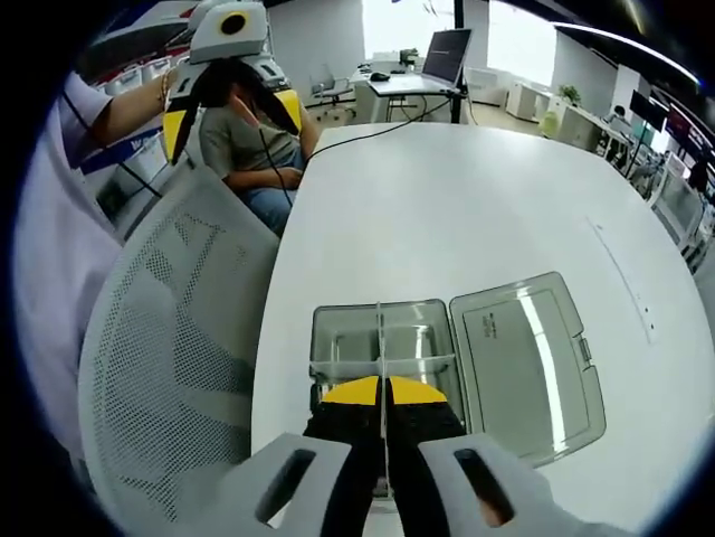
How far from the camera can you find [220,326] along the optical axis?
8.95 inches

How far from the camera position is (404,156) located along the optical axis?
461mm

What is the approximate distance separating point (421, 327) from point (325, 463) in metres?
0.186

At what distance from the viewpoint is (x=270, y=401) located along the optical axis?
0.193 metres

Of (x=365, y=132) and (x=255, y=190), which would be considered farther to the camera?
(x=255, y=190)

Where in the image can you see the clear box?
[385, 349]

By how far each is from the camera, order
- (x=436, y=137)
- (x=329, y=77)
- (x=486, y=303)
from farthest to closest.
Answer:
1. (x=329, y=77)
2. (x=436, y=137)
3. (x=486, y=303)

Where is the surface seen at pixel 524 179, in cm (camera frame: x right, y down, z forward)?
(32.3, -20.0, 40.6)

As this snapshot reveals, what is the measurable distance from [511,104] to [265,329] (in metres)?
4.964

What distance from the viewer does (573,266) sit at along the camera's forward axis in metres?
0.266

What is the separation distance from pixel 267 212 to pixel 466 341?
79.0 cm

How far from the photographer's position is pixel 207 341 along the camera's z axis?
207 millimetres

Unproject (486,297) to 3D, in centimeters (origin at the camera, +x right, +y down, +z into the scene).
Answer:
(10.2, 2.3, 19.7)

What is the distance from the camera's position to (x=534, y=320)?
16.8 cm

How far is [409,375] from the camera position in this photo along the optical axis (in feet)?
0.645

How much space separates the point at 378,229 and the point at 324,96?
3683 mm

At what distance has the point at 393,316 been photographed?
21.2 cm

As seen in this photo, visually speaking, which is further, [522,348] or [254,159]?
[254,159]
